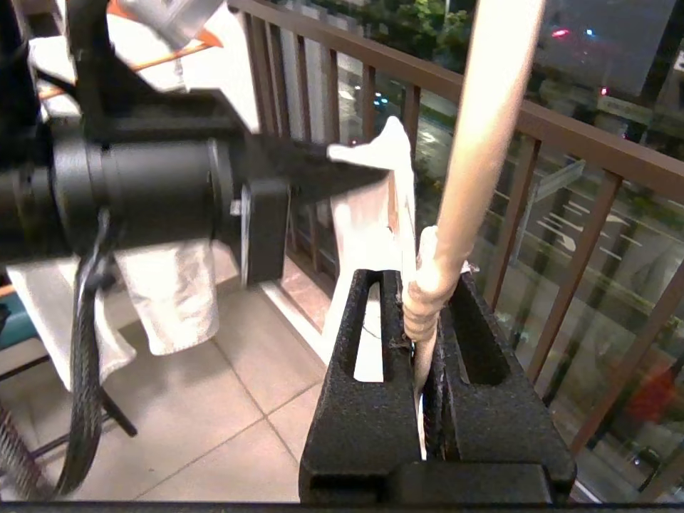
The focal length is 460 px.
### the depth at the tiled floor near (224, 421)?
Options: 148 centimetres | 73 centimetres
148 centimetres

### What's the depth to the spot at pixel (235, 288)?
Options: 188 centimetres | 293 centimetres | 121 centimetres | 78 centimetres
188 centimetres

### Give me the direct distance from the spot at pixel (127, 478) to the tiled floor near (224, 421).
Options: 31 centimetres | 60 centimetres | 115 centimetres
31 centimetres

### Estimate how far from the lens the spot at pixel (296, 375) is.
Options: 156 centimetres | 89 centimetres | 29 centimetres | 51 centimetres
156 centimetres

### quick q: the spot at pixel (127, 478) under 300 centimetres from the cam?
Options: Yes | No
Yes

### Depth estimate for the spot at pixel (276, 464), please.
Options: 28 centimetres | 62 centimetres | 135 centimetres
135 centimetres

